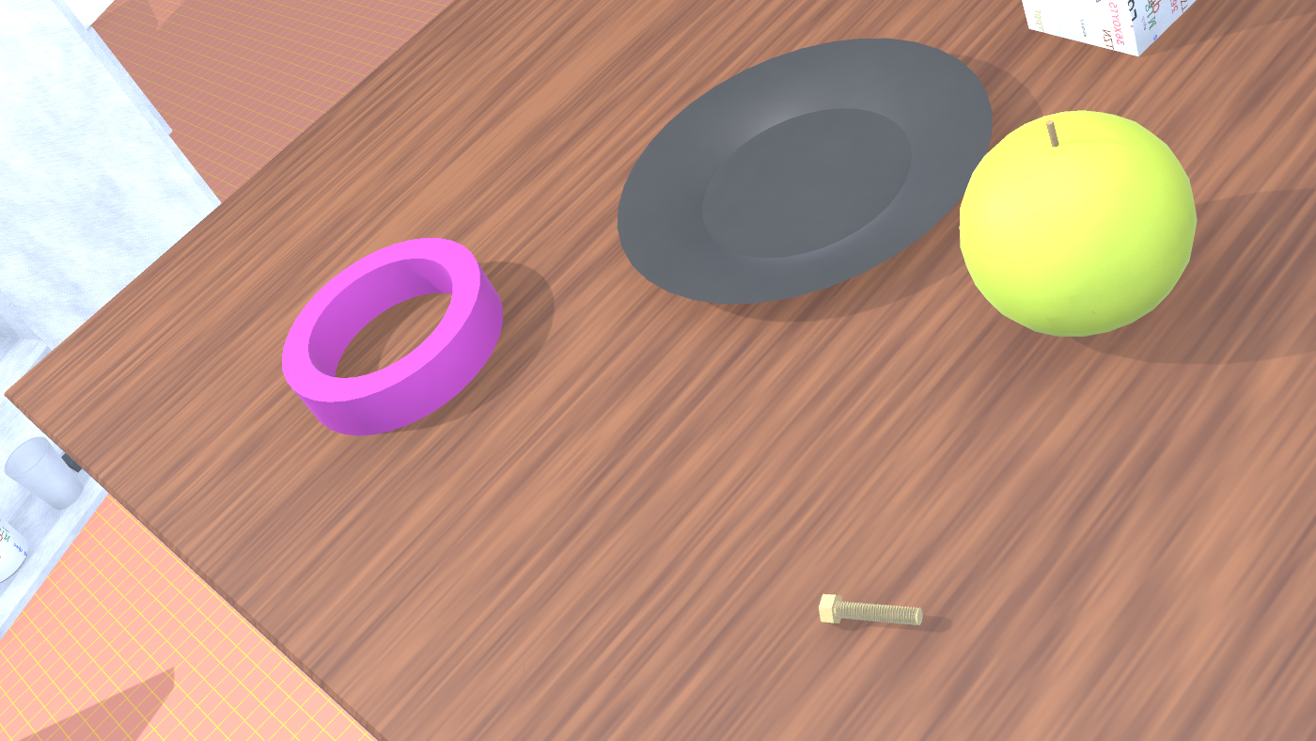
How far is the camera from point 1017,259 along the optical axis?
19.47 inches

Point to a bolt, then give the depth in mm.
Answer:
(866,611), 481 mm

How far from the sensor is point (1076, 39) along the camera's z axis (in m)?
0.650

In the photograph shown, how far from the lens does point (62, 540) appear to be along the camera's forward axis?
2135 millimetres

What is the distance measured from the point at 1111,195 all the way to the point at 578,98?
0.369 metres

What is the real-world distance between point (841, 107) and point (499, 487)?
24.3 centimetres

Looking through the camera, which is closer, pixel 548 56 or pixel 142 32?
pixel 548 56

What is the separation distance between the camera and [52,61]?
1.656m

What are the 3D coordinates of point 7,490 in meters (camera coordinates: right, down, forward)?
(-1.000, 0.184, 2.217)

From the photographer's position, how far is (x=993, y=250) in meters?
0.502

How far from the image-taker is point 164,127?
175.9 cm

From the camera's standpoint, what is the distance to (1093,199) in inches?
18.94

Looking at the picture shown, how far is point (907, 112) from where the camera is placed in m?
0.653

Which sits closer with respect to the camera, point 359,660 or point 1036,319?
point 1036,319

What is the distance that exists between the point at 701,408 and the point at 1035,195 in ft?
0.539

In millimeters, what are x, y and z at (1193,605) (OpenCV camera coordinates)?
(165, 72, 445)

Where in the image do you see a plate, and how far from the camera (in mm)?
[804, 170], 658 mm

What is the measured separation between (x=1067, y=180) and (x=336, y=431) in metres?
0.350

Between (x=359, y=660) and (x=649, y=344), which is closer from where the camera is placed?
(x=359, y=660)
